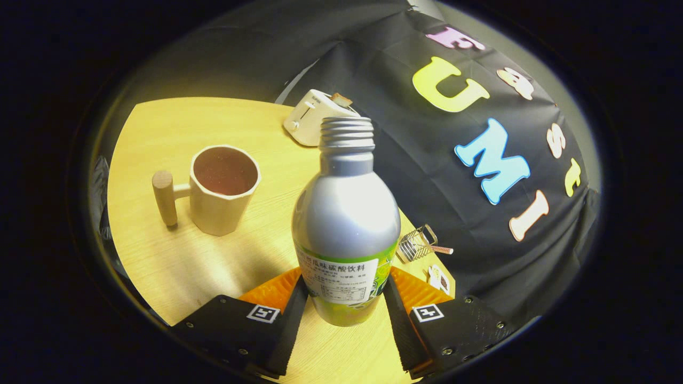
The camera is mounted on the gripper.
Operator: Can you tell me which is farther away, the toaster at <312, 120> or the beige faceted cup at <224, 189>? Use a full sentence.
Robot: Between the beige faceted cup at <224, 189> and the toaster at <312, 120>, the one that lies farther from the camera is the toaster.
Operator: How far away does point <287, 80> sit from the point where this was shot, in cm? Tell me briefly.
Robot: The depth of point <287, 80> is 74.3 cm.
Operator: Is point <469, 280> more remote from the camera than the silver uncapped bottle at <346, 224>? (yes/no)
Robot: yes
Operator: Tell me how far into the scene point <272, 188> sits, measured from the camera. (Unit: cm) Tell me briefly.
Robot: Looking through the camera, point <272, 188> is about 32.4 cm away.
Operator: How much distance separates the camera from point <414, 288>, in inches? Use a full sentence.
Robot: In this image, the depth of point <414, 288> is roughly 3.9 in.
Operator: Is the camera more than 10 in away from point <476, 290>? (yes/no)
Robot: yes
